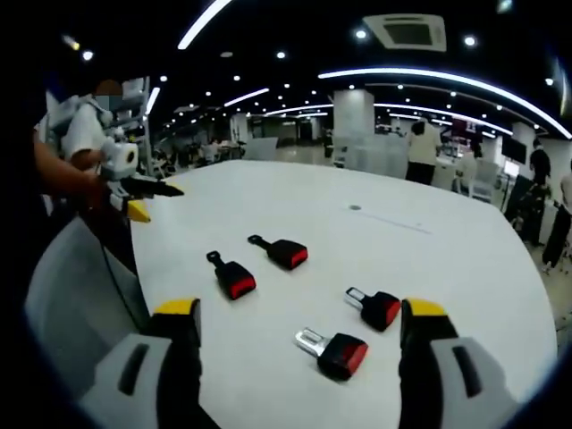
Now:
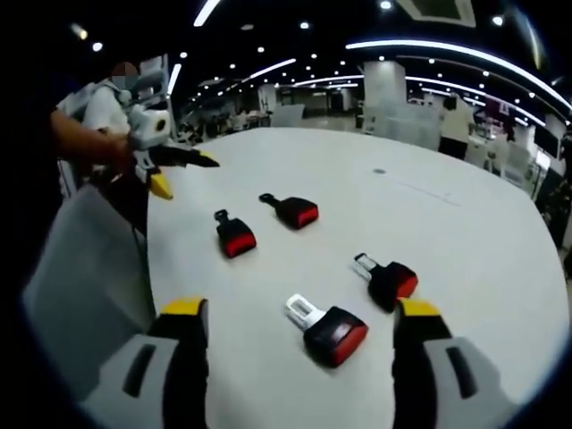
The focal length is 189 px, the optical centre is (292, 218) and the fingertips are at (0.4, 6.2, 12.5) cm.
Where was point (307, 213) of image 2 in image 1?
[297, 255]
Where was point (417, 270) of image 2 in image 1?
[399, 296]
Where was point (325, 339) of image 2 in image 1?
[335, 359]
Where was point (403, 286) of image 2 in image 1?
[390, 311]
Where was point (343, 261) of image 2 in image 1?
[336, 295]
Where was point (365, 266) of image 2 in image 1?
[356, 298]
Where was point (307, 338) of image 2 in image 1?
[321, 360]
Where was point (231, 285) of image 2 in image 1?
[239, 323]
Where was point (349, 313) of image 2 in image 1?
[351, 336]
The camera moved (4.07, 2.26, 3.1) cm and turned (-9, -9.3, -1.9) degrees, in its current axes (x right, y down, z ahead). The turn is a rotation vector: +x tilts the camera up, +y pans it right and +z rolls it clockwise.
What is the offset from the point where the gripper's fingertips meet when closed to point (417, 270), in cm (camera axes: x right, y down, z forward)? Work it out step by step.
In image 1: (399, 296)
Lens distortion: too large to triangulate
Estimated depth ≈ 21.1 cm
Right of the camera ≈ 17.3 cm
Down from the camera ≈ 7.1 cm
Offset = (right, down, depth) - fingertips = (17.3, 7.1, 21.1) - (0.4, 6.2, 12.5) = (16.9, 0.9, 8.6) cm
If I closed now, would that point be between the fingertips? no
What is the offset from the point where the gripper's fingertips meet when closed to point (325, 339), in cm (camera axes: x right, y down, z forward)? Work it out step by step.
In image 1: (335, 359)
Lens distortion: too large to triangulate
Estimated depth ≈ 13.4 cm
Right of the camera ≈ 2.8 cm
Down from the camera ≈ 10.3 cm
Offset = (right, down, depth) - fingertips = (2.8, 10.3, 13.4) - (0.4, 6.2, 12.5) = (2.4, 4.1, 0.9) cm
If I closed now, would that point be between the fingertips? no
